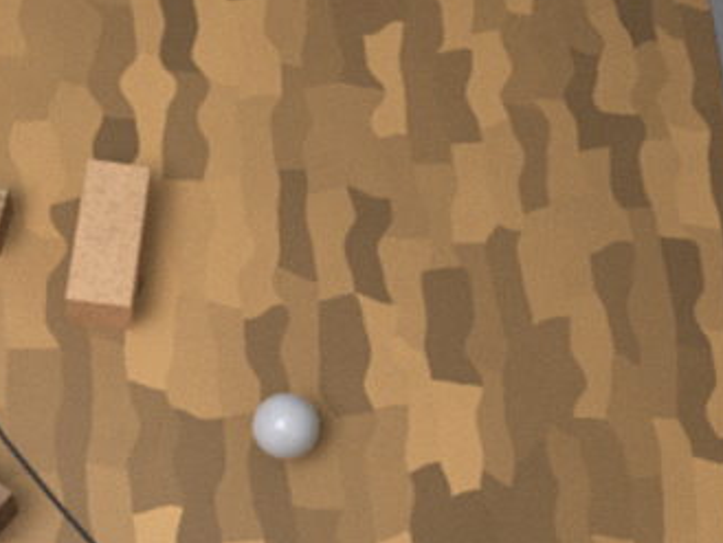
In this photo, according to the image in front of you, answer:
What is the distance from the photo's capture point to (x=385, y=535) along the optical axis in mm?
869

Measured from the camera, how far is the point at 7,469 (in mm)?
849

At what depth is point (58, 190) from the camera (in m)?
0.932

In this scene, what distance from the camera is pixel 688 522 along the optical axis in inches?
35.64

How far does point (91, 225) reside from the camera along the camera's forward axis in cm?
87.8
